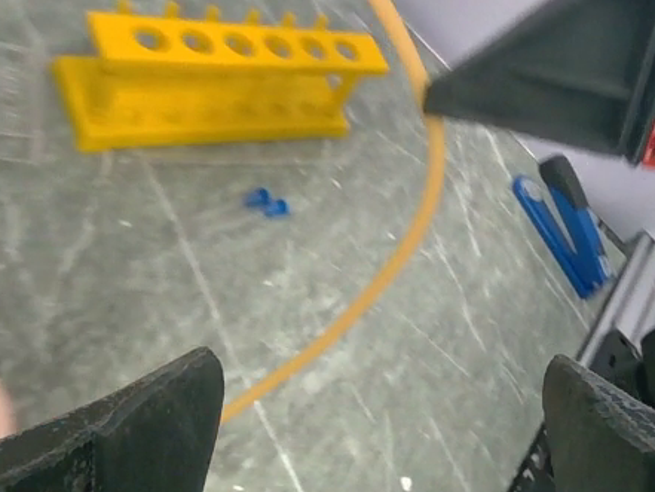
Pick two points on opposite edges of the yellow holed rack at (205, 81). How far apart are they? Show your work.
Real size ≈ 24.8 cm
Opposite edges: (56, 78), (383, 58)
Apparent size = √((383 - 56)² + (78 - 58)²) = 328 px
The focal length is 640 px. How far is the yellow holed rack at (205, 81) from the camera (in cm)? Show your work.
Distance from the camera = focal length × real size / apparent size = 640 × 24.8 / 328 = 48.4 cm
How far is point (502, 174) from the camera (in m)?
0.710
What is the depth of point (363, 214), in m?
0.571
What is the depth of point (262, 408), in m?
0.440
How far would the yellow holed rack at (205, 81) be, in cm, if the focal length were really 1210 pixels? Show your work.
Distance from the camera = focal length × real size / apparent size = 1210 × 24.8 / 328 = 91.5 cm
